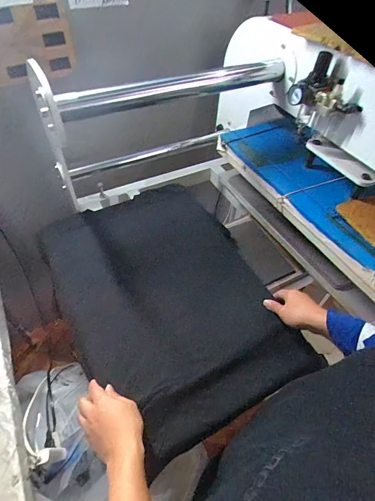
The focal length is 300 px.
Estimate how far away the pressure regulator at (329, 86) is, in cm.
59.6
